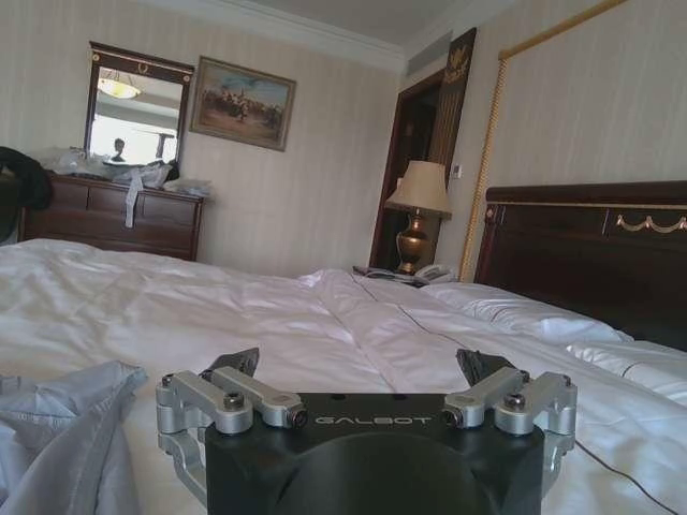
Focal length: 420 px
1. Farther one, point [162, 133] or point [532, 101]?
point [162, 133]
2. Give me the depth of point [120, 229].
roughly 3.00 meters
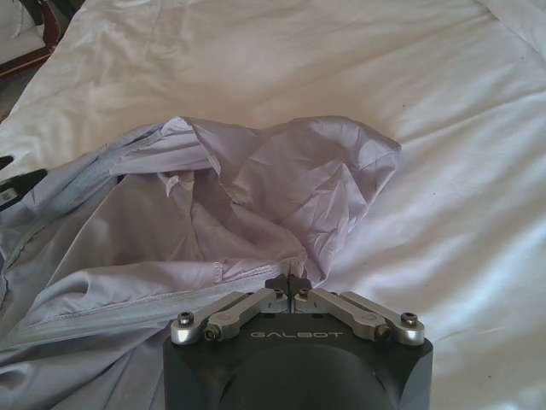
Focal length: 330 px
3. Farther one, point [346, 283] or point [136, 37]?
point [136, 37]
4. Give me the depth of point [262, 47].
roughly 0.62 meters
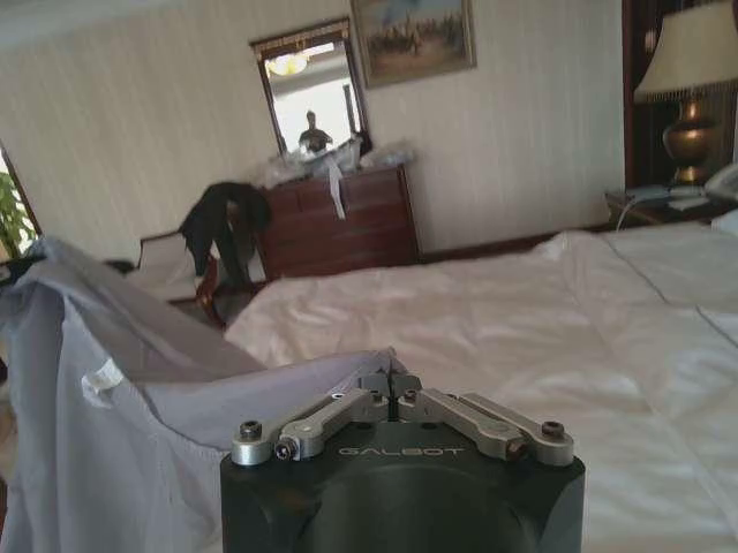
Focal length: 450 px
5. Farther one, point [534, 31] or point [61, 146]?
point [61, 146]
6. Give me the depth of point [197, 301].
roughly 3.20 meters
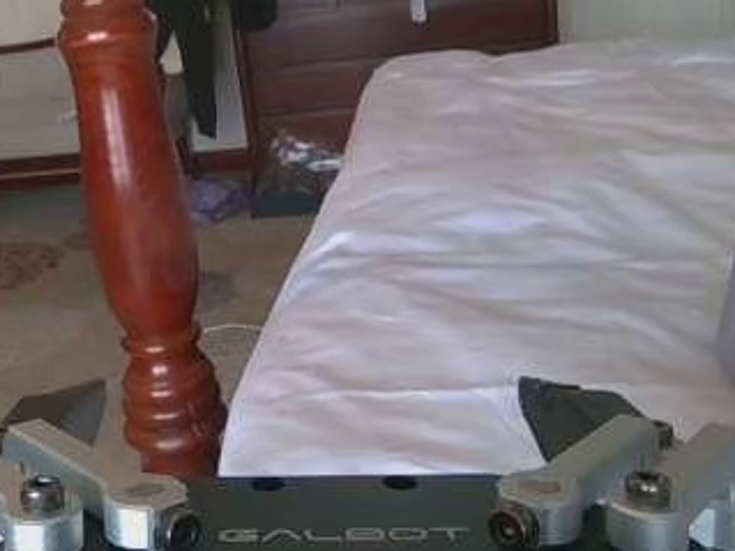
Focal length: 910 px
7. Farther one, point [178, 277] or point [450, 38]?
point [450, 38]
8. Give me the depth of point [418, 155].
roughly 1.04 meters
